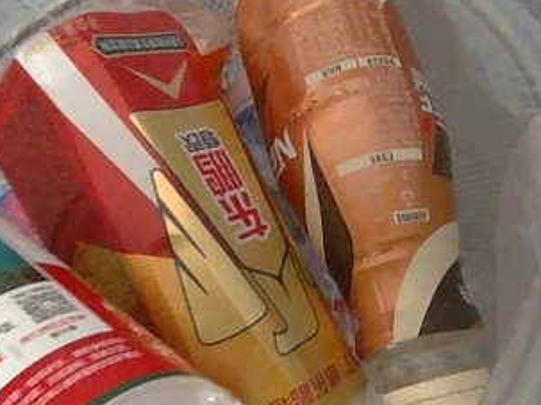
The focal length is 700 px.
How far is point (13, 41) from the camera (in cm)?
31.0
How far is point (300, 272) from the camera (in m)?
0.202
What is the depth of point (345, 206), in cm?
20.6
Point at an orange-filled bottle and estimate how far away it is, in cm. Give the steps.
Pixel: (352, 123)
Endpoints: (303, 221), (451, 164)
Apparent span = √((451 − 303)² + (221 − 164)²) = 159 px
Physical span ≈ 4.8 cm
Depth = focal length × physical span / apparent span = 700 × 4.8 / 159 = 21.1 cm
